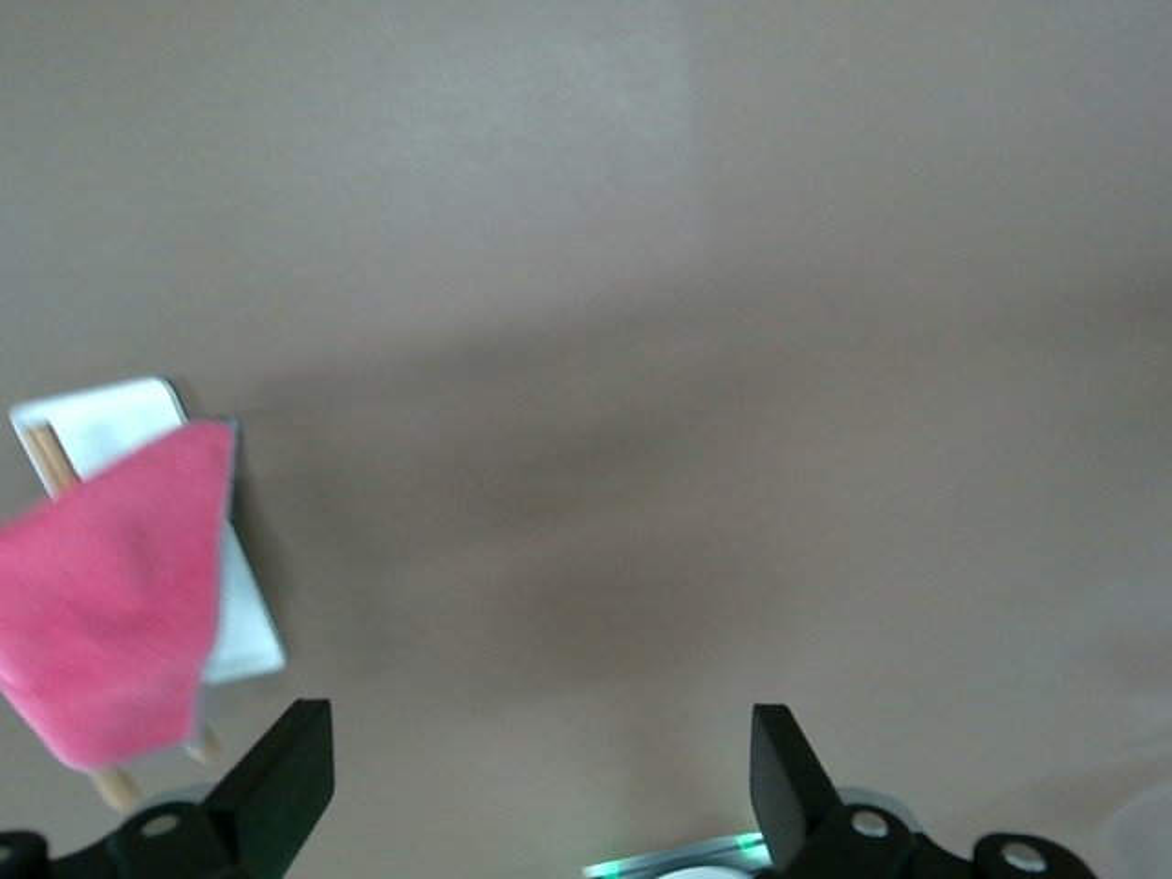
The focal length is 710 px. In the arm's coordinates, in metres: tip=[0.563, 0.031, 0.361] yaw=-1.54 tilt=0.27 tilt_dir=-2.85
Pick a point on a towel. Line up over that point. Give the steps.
Towel: pixel (114, 614)
Spot straight below the gripper: (538, 359)
Error right in the image ≈ -0.259 m
Error up in the image ≈ -0.118 m
Image right, in the arm's axes = (cos(yaw), sin(yaw)) = (cos(-1.54), sin(-1.54)) = (0.031, -1.000)
Image up, in the arm's axes = (-sin(yaw), cos(yaw)) = (1.000, 0.031)
Move = error right * image right + error up * image up = -0.259 * (0.031, -1.000) + (-0.118) * (1.000, 0.031) = (-0.126, 0.255) m
Goal = tip + move = (0.563, 0.031) + (-0.126, 0.255) = (0.437, 0.286) m
Length of the move = sqrt((-0.126)^2 + 0.255^2) = 0.284 m
Lined up already (within 0.02 m)? 0.284 >= 0.02, so no
